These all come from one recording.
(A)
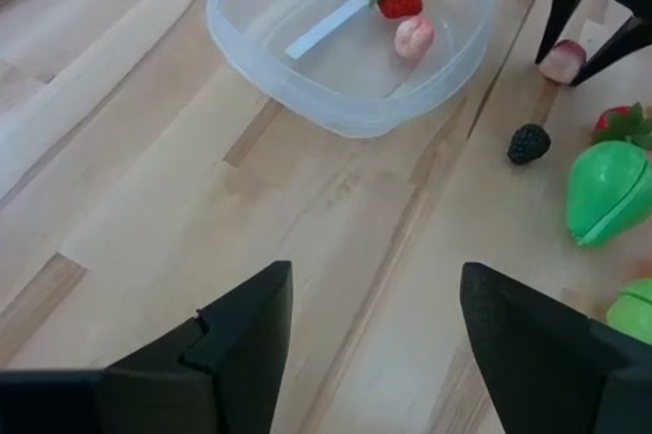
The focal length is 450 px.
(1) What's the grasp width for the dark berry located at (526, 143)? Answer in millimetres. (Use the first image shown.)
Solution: 27 millimeters.
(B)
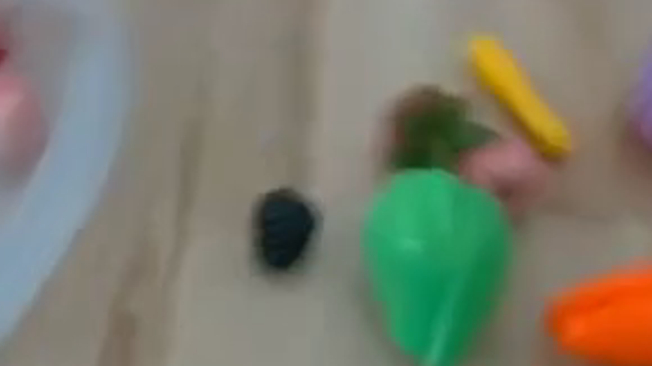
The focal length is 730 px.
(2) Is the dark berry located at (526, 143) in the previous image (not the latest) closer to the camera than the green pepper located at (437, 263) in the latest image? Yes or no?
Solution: No.
